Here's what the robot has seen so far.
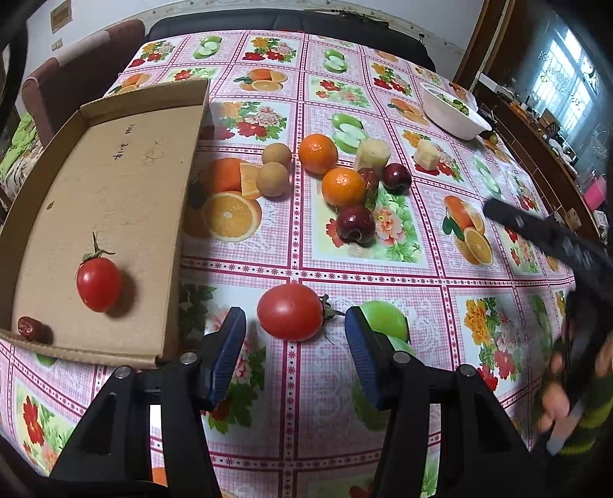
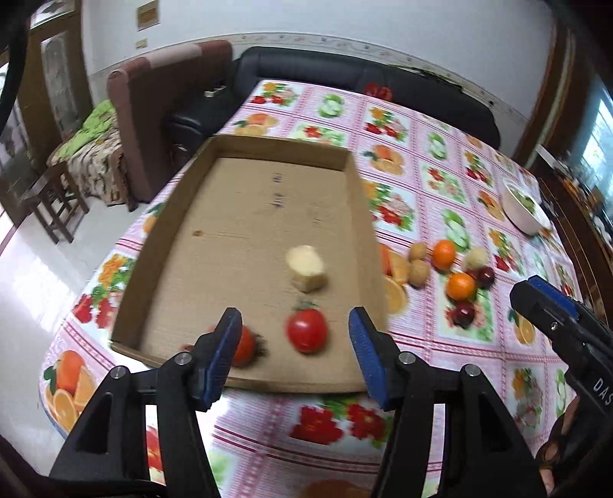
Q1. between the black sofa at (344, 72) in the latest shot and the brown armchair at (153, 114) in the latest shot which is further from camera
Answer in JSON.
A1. {"answer": "black sofa"}

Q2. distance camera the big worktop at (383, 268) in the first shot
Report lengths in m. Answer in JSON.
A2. {"answer_m": 0.167}

